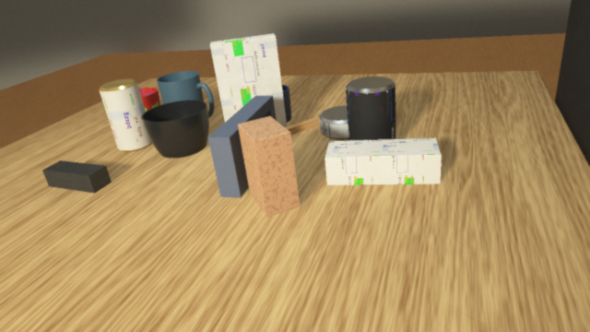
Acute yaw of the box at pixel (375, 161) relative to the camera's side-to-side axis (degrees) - 10°
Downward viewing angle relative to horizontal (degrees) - 26°
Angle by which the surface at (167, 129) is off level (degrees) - 86°
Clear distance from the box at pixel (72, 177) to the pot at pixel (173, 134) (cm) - 9.1 centimetres
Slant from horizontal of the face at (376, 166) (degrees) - 90°
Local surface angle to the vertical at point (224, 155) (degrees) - 0°
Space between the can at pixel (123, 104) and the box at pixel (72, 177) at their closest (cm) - 10.1 centimetres
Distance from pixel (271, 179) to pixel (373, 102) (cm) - 20.1 centimetres
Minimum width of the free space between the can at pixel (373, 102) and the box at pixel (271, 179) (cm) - 13.6 centimetres
